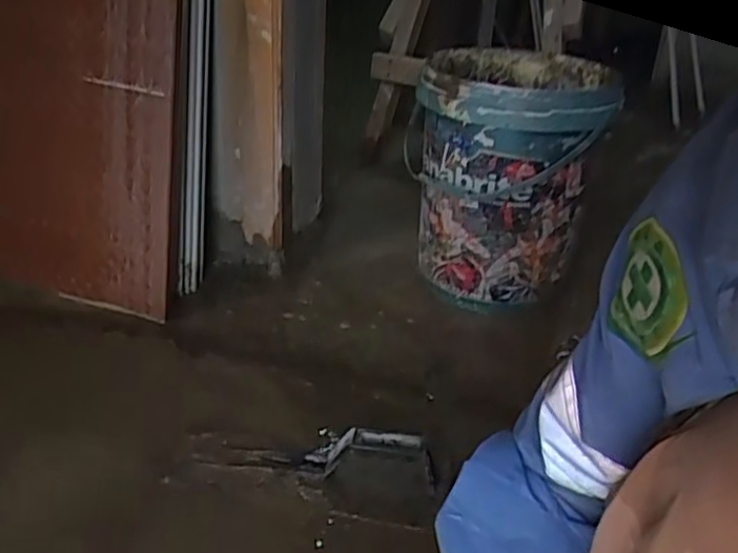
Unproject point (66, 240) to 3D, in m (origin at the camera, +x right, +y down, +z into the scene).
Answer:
(-0.467, -0.056, 1.104)

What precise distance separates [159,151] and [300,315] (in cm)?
31.7

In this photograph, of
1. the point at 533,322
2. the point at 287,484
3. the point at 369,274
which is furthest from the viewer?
the point at 369,274

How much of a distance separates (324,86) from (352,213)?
9.42 inches

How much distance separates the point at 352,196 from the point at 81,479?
2.945 ft

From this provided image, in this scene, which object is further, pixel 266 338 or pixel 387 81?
pixel 387 81

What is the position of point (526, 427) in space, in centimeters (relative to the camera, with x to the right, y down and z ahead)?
(9.6, 9.2, 43.6)

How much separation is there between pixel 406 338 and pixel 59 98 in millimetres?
605

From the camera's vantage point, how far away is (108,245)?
105.2 centimetres

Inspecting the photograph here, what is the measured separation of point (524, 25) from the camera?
8.764 ft

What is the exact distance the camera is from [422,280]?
1.224m

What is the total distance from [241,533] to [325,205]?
0.744 meters

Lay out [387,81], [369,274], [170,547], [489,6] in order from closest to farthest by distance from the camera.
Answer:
[170,547] < [369,274] < [387,81] < [489,6]

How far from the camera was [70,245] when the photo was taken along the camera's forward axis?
1.095 m

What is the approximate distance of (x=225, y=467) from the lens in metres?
0.759

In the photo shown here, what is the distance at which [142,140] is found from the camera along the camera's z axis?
0.983m

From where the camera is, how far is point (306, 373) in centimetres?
93.5

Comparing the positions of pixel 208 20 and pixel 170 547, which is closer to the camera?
pixel 170 547

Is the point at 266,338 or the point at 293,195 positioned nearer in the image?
the point at 266,338

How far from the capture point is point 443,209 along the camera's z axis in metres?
1.104

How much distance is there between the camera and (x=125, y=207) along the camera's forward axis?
1014 mm

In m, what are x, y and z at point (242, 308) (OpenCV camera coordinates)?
(-0.195, 0.049, 1.103)

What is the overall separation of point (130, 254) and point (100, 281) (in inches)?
2.89
